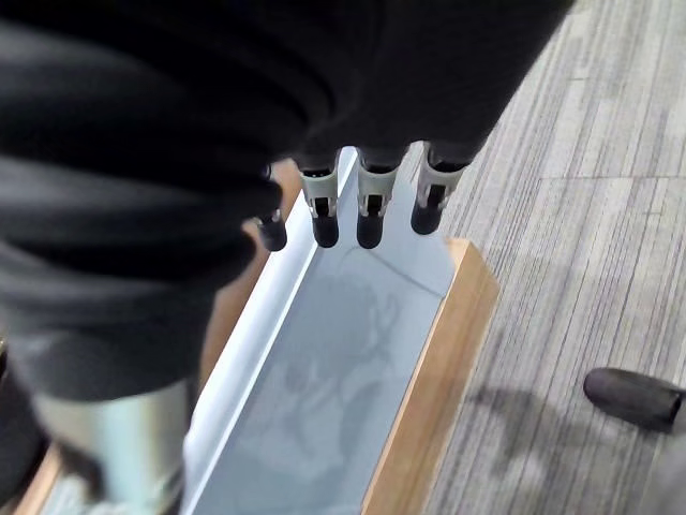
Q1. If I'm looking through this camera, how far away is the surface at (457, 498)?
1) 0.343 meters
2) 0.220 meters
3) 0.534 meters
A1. 3) 0.534 meters

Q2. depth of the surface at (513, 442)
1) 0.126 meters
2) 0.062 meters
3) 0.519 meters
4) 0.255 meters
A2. 3) 0.519 meters

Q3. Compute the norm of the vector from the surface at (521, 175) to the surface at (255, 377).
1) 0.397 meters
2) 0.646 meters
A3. 2) 0.646 meters

